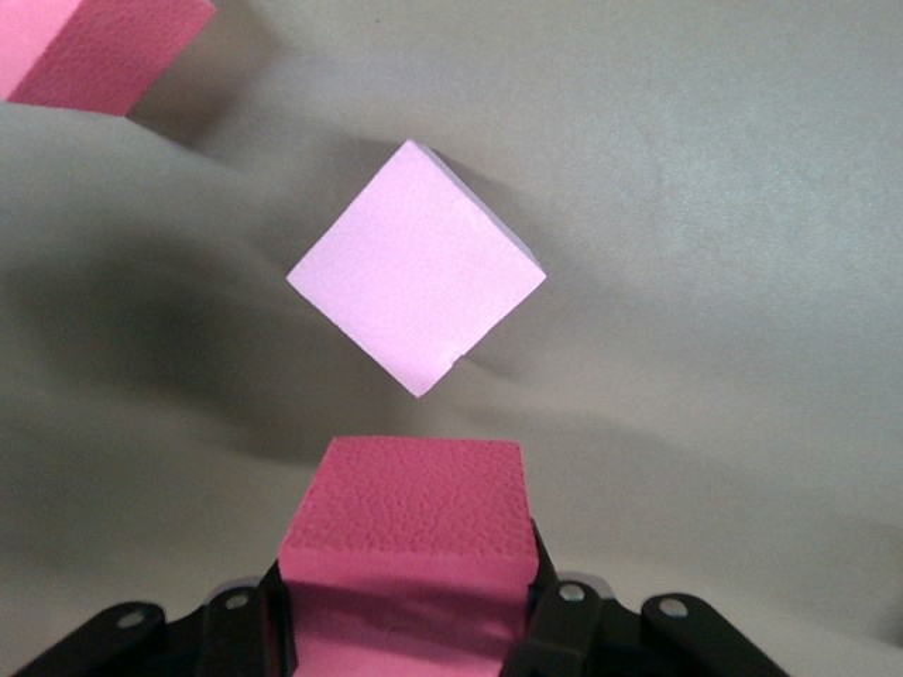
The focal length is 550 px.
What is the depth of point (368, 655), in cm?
12.5
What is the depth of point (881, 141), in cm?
20.8
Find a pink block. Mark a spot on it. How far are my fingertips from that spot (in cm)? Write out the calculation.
Where the fingertips would meet: pixel (418, 539), depth ≈ 16.4 cm
Pink block: pixel (416, 270), depth ≈ 17.2 cm
Forward = object depth − fingertip depth = 17.2 − 16.4 = 0.8 cm
Right of the fingertips ≈ -0.1 cm
Down from the fingertips ≈ -8.2 cm
Distance = √(forward² + right² + down²) = √(0.8² + (-0.1)² + (-8.2)²) = 8.2 cm
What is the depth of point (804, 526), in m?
0.259
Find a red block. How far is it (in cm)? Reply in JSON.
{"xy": [408, 529], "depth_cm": 12.9}
